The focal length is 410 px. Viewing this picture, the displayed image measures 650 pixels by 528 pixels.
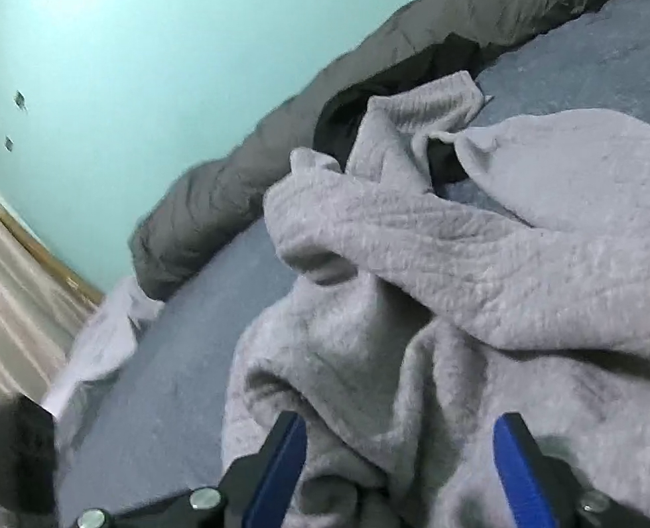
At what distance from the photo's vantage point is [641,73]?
290 mm

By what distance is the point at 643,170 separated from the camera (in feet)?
0.572

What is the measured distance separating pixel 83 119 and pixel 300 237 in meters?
1.578

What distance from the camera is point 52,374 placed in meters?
1.604

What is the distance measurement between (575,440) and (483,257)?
0.108 m

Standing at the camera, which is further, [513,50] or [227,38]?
[227,38]

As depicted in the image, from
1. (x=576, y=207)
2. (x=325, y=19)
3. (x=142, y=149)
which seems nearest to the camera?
(x=576, y=207)

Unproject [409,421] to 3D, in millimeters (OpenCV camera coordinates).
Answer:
(36, 69, 167)

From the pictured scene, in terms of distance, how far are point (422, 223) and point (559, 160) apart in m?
0.134

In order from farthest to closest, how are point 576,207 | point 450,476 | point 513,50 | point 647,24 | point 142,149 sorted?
point 142,149
point 513,50
point 647,24
point 576,207
point 450,476

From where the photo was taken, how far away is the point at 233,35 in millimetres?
1091

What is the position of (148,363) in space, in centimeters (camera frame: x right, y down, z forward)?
(-42.4, 21.7, 87.6)

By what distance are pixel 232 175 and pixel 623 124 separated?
36.62 inches

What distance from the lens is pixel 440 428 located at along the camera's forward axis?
0.560 ft

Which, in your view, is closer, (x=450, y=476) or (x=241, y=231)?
(x=450, y=476)

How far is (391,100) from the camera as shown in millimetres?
587

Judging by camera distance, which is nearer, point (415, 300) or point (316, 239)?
point (415, 300)

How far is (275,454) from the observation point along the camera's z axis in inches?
3.78

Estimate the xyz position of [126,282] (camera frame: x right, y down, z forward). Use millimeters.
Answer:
(-778, 50, 1452)

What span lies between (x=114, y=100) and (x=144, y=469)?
4.406ft

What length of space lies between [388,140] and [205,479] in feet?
1.279

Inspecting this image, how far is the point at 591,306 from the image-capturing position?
0.120 meters

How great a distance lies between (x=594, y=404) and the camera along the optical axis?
0.389 feet
